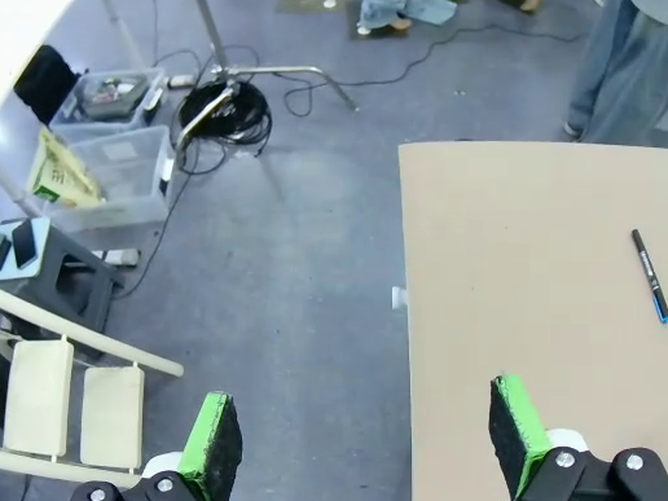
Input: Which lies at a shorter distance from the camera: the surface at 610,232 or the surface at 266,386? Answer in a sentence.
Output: Looking at the surface at 610,232 and the surface at 266,386, what sits nearer the lens is the surface at 610,232.
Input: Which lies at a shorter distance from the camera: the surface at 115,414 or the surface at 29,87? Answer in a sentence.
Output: Looking at the surface at 115,414 and the surface at 29,87, what sits nearer the lens is the surface at 115,414.
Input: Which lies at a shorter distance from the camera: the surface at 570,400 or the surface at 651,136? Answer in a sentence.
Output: Looking at the surface at 570,400 and the surface at 651,136, what sits nearer the lens is the surface at 570,400.
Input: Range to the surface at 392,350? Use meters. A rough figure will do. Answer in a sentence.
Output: Relative to the camera, the surface at 392,350 sits at a depth of 1.4 metres.
